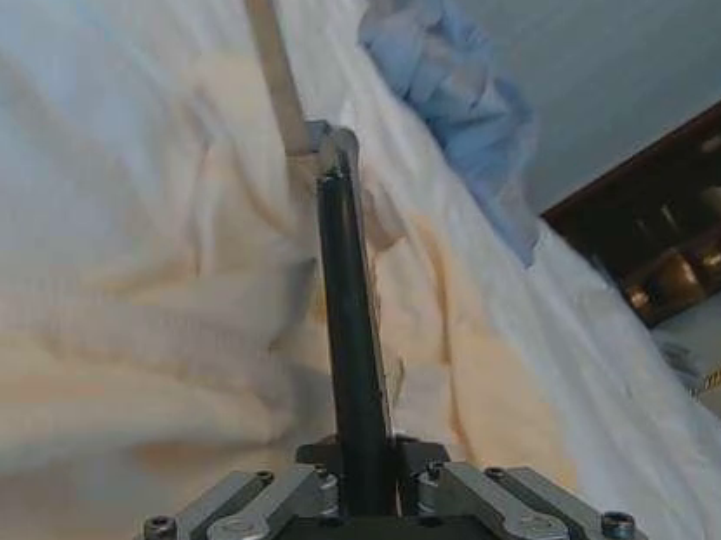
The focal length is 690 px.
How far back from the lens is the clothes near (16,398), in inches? Approximately 5.8 inches.
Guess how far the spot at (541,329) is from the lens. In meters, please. Approximately 0.690 meters.
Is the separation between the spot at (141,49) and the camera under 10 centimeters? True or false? false
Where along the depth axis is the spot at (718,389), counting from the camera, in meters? Estimated at 2.300 meters.
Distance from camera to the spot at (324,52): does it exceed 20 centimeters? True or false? true
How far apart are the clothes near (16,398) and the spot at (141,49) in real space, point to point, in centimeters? About 18.7 centimeters.
